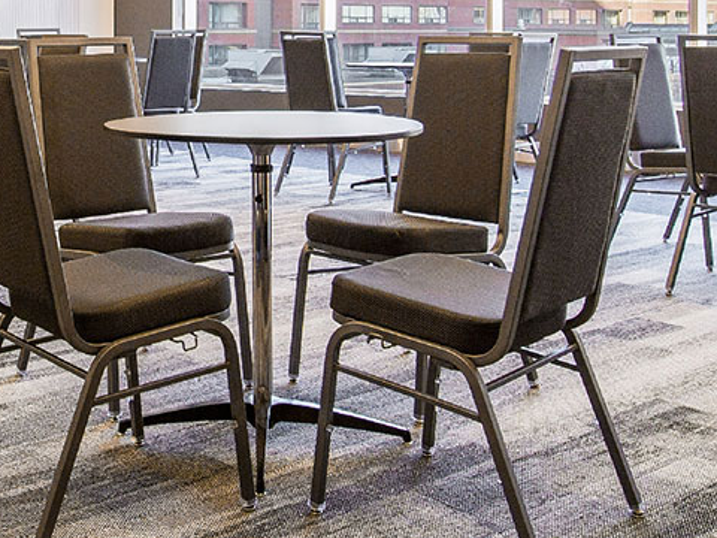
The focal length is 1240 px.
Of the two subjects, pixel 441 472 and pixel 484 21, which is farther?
pixel 484 21

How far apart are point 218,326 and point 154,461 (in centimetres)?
48

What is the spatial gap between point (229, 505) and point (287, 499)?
11 centimetres

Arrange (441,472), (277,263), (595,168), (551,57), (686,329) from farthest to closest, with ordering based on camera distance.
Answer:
(551,57), (277,263), (686,329), (441,472), (595,168)

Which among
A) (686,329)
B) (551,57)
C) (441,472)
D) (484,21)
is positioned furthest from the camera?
(484,21)

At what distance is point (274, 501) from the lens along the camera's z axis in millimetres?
2403

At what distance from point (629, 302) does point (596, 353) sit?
2.38 ft

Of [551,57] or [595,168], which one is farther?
[551,57]

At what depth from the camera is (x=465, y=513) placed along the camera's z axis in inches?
91.7

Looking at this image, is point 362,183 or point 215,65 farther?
point 215,65

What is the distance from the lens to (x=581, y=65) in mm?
2288

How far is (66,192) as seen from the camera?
10.7ft

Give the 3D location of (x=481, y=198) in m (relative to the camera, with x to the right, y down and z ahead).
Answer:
(0.32, -0.18, 3.16)

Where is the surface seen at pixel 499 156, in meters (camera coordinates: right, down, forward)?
(0.36, -0.29, 3.12)

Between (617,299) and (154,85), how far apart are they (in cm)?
446

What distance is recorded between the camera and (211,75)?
1121 cm

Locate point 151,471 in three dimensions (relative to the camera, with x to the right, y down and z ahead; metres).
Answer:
(-0.42, 0.42, 2.57)

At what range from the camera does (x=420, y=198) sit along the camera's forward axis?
10.7 ft

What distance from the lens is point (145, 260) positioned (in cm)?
250

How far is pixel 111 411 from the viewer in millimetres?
2948

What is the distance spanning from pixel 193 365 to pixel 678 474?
4.65ft

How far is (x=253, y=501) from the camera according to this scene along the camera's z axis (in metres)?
2.37

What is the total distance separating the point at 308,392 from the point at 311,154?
607 centimetres
